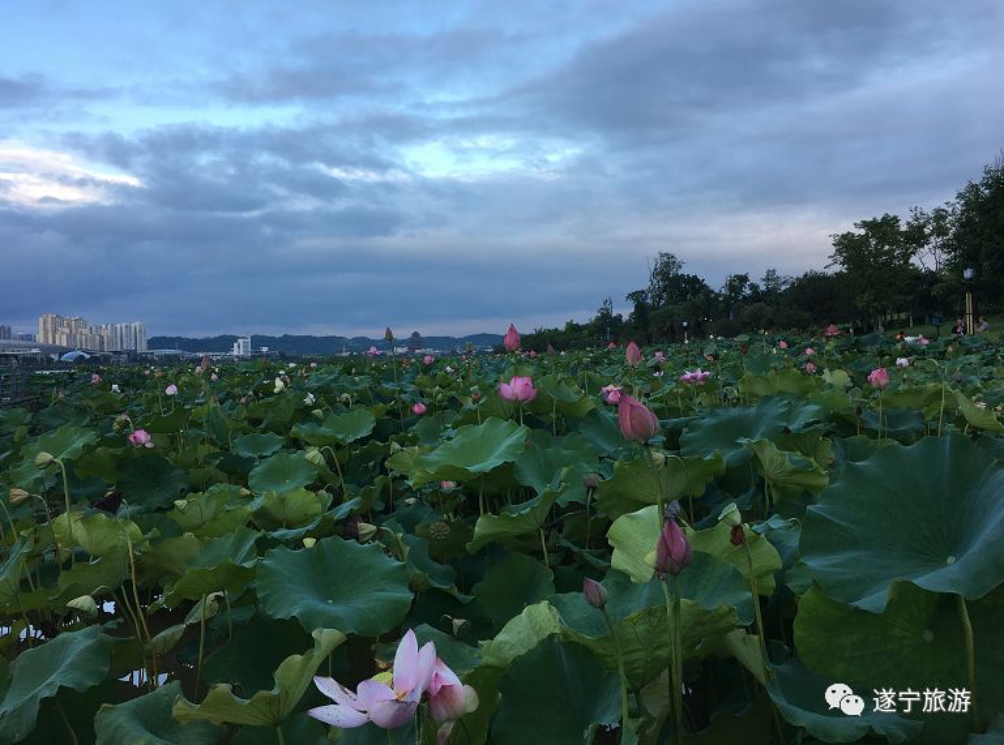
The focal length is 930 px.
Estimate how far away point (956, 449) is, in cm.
202.4
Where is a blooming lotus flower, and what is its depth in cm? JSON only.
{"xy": [381, 693], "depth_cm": 147.1}
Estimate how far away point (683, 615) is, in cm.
172.4
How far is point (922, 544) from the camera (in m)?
1.942
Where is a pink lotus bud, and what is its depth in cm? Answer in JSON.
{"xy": [671, 549], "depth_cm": 167.2}
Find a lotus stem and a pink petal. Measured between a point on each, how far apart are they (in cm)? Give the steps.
Lotus stem: at (969, 659), depth ≈ 161.0 cm
Pink petal: at (338, 716), depth ≈ 149.7 cm
Difference in the image plane ≈ 106.9 cm
Depth difference = 161.0 − 149.7 = 11.3 cm
Total distance = √(difference in the image plane² + depth difference²) = √(106.9² + 11.3²) = 107.5 cm
